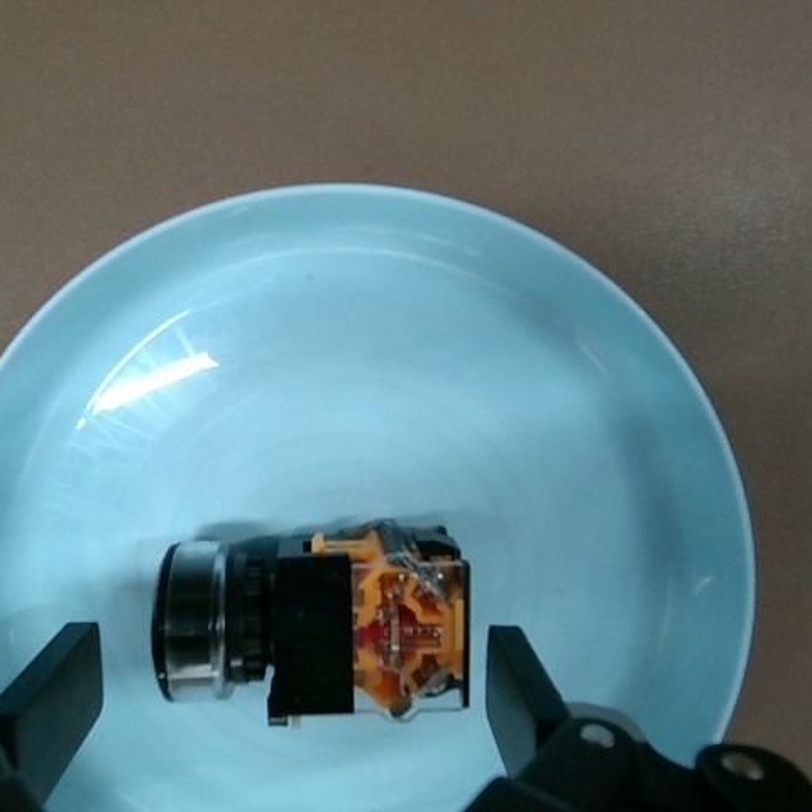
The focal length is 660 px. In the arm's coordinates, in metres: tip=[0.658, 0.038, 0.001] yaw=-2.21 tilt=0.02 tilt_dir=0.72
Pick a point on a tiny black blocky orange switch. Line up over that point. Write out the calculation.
Tiny black blocky orange switch: pixel (320, 631)
Going straight down, the gripper lands at: (294, 661)
Error right in the picture ≈ 0.008 m
Error up in the picture ≈ 0.019 m
Picture right, in the arm's axes = (cos(yaw), sin(yaw)) = (cos(-2.21), sin(-2.21)) = (-0.597, -0.803)
Picture up, in the arm's axes = (-sin(yaw), cos(yaw)) = (0.803, -0.597)
Move = error right · picture right + error up · picture up = 0.008 · (-0.597, -0.803) + 0.019 · (0.803, -0.597) = (0.010, -0.018) m
Target = tip + move = (0.658, 0.038) + (0.010, -0.018) = (0.668, 0.020) m
Distance to move = √(0.010² + (-0.018)²) = 0.021 m
Lined up already (within 0.02 m)? 0.021 ≥ 0.02, so no
